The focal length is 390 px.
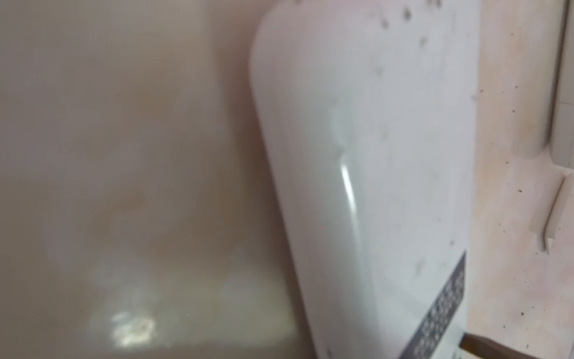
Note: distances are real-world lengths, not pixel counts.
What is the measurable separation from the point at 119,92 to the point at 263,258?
0.037 m

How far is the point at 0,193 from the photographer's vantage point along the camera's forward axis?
0.163 ft

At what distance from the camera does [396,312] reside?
0.240 ft

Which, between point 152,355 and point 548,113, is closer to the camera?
point 152,355

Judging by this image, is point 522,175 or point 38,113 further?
point 522,175

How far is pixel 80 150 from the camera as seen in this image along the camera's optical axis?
0.175ft

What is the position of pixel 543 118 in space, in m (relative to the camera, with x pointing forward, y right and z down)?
(0.174, 0.128, -0.029)

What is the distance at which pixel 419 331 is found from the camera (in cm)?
8.2

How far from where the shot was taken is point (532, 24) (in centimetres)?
13.7

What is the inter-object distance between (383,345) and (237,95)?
50 mm

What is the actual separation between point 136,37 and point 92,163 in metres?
0.016

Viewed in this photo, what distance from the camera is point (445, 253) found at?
0.084m

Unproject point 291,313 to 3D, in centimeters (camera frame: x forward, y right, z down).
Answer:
(8.5, 0.2, 2.7)

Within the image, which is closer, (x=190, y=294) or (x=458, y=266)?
(x=190, y=294)

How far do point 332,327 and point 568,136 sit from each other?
17.5cm

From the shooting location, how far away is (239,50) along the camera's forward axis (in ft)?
0.206

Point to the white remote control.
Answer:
(380, 164)

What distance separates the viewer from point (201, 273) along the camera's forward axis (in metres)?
0.068
